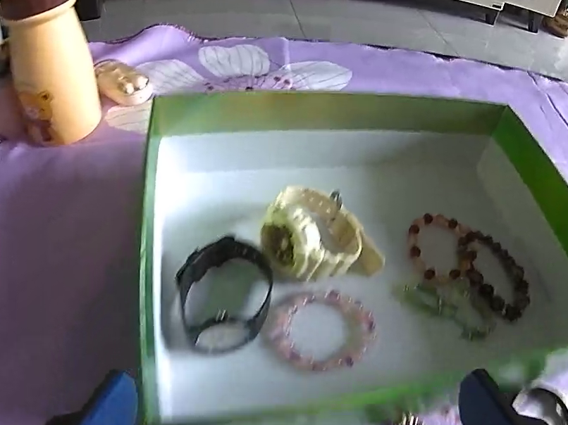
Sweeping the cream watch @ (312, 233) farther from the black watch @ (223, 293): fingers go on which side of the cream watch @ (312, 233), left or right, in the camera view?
left
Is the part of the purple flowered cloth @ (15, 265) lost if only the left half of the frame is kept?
no
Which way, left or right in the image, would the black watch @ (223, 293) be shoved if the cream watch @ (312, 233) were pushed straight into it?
left
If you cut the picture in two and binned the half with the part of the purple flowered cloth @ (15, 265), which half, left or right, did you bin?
left
